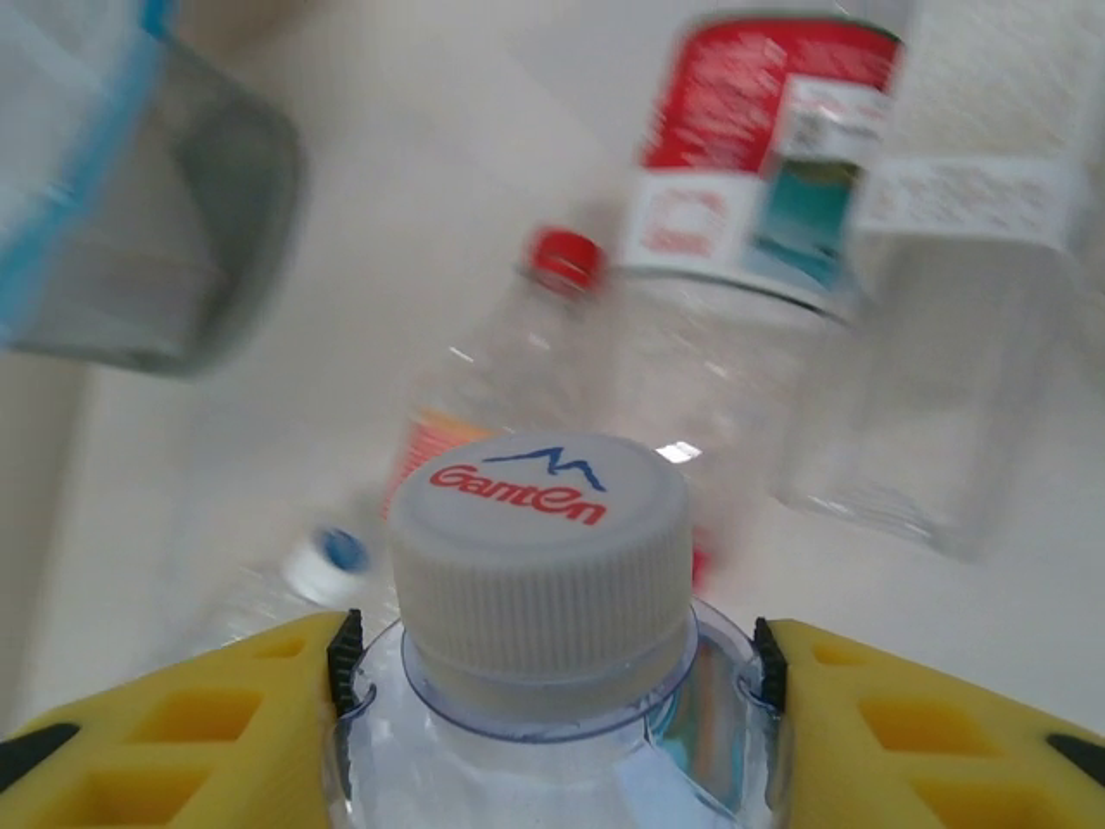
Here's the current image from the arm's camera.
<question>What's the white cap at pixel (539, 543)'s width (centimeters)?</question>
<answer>3.0 centimeters</answer>
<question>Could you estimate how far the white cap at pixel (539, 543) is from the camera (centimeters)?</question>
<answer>6.3 centimeters</answer>
